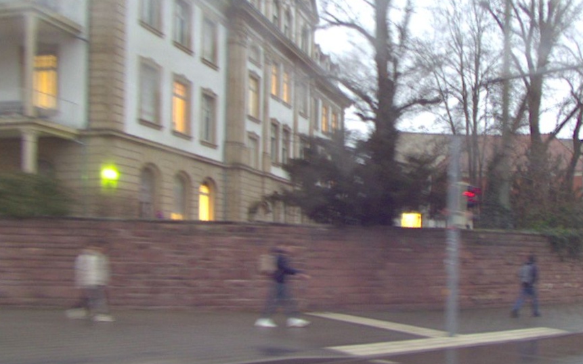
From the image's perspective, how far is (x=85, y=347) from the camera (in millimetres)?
10629

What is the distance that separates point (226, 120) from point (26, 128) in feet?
48.0

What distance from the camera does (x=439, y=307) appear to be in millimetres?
19275

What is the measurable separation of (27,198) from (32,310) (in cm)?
269

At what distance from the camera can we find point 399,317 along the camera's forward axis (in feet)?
54.6

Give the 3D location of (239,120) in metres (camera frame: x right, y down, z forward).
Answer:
(-3.00, -3.39, 40.40)

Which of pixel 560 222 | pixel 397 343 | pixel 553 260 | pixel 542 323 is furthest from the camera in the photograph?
pixel 560 222

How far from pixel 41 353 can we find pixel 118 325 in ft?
10.9

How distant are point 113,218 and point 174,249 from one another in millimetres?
1656

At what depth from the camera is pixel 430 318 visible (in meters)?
16.6

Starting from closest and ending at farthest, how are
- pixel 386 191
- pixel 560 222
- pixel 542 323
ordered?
pixel 542 323 < pixel 386 191 < pixel 560 222

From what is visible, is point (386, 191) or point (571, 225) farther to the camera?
point (571, 225)

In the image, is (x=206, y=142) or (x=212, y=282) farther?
(x=206, y=142)

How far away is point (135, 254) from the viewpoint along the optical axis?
17.0m

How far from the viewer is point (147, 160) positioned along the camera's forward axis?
3211cm

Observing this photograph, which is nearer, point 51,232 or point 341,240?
point 51,232

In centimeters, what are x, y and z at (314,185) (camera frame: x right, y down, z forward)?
(63, 11, 1802)

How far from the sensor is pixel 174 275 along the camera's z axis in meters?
17.1

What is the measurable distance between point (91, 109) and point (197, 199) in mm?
8530

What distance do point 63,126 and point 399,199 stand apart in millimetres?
16894

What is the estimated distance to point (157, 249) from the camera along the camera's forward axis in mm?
17084

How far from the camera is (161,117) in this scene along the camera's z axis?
33.4 meters

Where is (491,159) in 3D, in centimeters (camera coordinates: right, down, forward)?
(663, -73, 2208)
